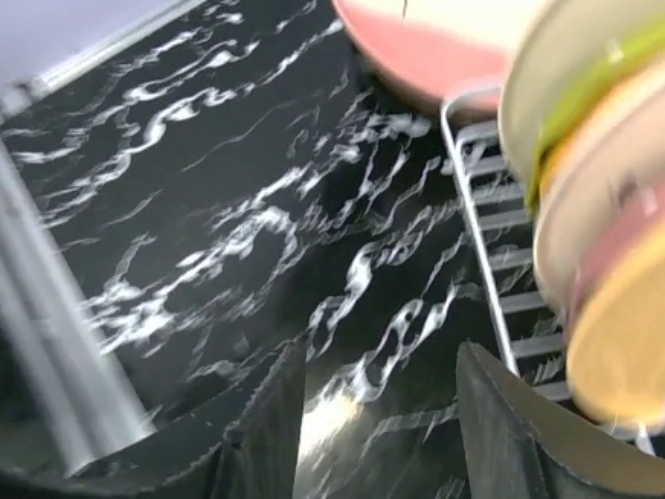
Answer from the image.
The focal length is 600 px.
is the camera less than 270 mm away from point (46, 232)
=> no
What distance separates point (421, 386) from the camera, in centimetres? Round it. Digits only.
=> 38
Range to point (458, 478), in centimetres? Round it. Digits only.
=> 35
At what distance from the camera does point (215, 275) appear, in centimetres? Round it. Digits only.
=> 44
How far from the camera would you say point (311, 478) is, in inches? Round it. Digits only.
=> 14
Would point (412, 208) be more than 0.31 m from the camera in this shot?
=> yes
